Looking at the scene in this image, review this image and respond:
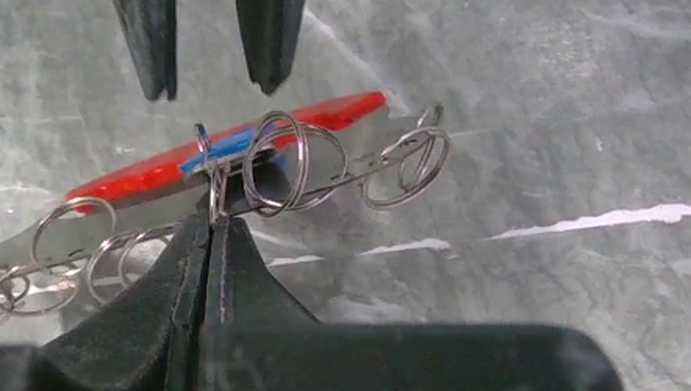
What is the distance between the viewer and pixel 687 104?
0.230 meters

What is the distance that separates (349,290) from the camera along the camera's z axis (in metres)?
0.223

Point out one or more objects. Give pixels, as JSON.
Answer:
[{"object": "red tag", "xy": [321, 114]}]

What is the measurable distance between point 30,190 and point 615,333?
0.203m

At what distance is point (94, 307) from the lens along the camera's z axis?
0.747 feet

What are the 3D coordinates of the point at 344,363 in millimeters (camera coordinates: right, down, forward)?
(0, 8, 34)

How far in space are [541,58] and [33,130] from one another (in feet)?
0.624

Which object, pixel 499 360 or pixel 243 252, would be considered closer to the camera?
pixel 499 360

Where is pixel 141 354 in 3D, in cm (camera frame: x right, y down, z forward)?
(-2.3, 1.7, 7.3)

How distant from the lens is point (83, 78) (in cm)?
25.6

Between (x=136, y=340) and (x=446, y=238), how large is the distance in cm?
15.6

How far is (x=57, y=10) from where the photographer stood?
0.879 feet

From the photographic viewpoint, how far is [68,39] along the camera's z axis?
0.863ft

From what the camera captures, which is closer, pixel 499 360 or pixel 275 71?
pixel 499 360

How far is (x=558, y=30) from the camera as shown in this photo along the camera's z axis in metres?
0.242

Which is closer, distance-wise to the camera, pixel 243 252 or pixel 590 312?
pixel 243 252

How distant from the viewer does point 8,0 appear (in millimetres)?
272

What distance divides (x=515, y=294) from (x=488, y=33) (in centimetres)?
9.1
